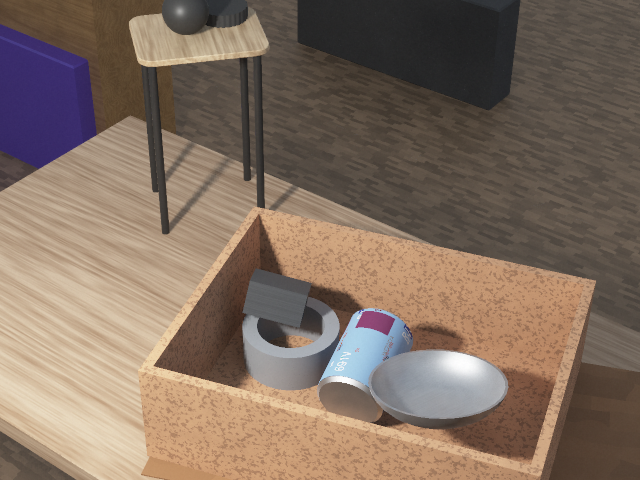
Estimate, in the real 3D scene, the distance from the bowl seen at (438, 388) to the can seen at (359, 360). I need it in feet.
roughly 0.3 ft
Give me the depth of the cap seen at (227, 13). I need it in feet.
roughly 4.9 ft
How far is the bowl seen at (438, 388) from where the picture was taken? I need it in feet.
roughly 4.2 ft
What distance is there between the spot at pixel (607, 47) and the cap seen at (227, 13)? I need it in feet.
roughly 7.1 ft
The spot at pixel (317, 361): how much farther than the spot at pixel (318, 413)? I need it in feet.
roughly 0.6 ft
